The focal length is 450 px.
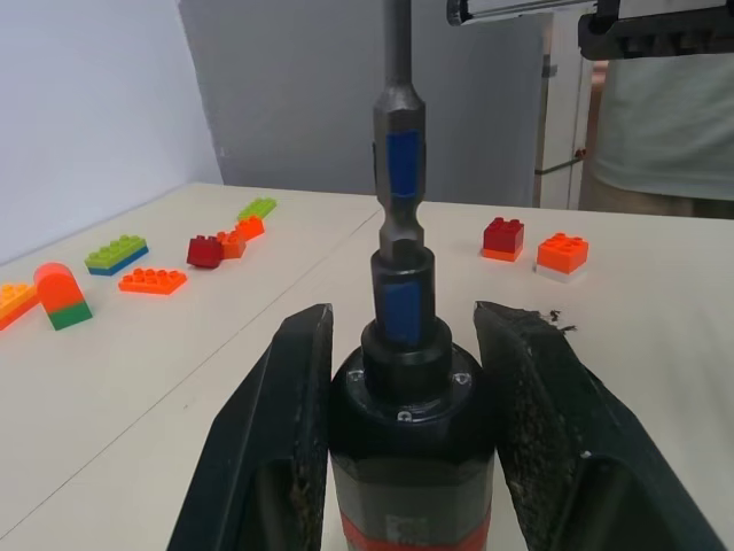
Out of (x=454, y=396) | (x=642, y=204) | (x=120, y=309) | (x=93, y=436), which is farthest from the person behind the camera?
(x=642, y=204)

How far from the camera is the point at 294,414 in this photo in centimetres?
6.2

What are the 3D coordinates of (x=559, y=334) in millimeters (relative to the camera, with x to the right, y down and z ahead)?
(31, 9, 73)

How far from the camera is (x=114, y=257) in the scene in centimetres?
47.1

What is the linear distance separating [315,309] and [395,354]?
18mm

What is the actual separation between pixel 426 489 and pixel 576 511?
0.077ft

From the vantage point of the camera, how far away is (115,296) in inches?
16.66

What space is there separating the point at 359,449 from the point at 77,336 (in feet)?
1.247

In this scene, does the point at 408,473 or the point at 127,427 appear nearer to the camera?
the point at 408,473

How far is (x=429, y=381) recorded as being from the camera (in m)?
0.075

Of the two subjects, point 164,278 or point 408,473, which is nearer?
point 408,473

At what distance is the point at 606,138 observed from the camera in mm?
793

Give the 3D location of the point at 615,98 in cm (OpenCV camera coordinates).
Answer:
(41.3, -30.1, 75.0)

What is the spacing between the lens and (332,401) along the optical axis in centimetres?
8.0

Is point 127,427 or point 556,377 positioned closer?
point 556,377

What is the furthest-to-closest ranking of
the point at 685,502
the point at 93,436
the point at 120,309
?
the point at 120,309, the point at 93,436, the point at 685,502

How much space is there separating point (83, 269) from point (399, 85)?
52.5cm

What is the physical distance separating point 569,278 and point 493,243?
7.5 centimetres

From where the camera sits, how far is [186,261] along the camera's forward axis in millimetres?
458

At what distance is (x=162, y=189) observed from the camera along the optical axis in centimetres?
71.8

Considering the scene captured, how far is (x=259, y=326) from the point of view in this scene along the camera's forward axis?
1.176 feet

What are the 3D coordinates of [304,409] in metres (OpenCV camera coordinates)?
(-0.009, 0.018, 0.062)
